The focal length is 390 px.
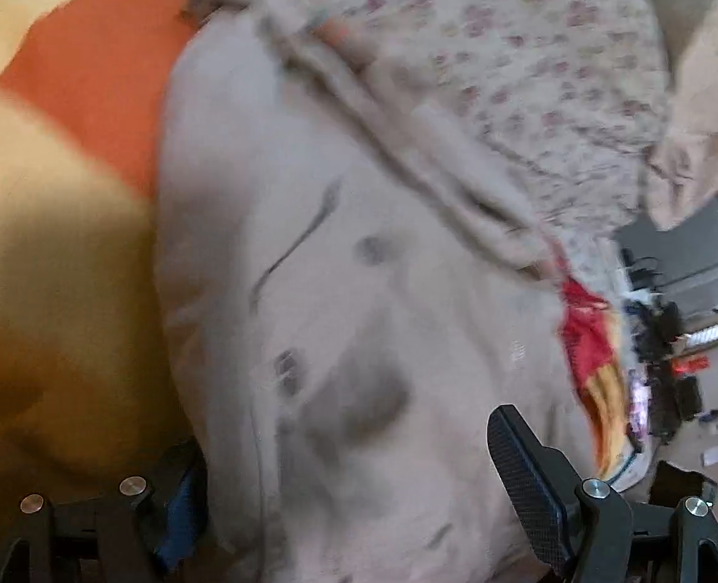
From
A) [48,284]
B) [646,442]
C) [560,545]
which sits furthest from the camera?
[646,442]

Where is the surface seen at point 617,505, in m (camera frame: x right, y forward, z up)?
(0.057, 0.062, -0.046)

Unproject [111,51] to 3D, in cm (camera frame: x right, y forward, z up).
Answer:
(-11.1, 12.2, 11.0)

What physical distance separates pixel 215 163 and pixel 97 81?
0.069 m

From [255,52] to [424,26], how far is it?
0.364 meters

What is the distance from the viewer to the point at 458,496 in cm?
16.9

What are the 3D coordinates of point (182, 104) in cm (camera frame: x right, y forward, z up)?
(-7.0, 12.9, 7.5)

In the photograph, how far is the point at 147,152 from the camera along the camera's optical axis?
0.411 ft

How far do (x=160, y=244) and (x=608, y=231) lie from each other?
1.080 metres

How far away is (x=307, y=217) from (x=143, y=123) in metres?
0.081

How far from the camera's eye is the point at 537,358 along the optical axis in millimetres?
277

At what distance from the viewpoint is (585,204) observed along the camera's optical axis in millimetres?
739

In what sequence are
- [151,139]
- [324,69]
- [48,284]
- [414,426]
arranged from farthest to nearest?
[324,69]
[414,426]
[151,139]
[48,284]

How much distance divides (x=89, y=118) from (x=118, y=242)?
0.054m

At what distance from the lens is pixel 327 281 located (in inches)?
6.26

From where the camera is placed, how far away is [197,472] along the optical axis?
8.1 cm

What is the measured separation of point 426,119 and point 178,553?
0.319 metres

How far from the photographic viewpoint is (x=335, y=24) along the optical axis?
0.735ft

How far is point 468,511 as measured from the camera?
171 millimetres

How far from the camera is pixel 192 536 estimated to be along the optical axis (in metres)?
0.071

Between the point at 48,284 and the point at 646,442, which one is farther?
the point at 646,442

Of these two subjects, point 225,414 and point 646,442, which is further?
point 646,442

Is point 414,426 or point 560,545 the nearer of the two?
point 560,545
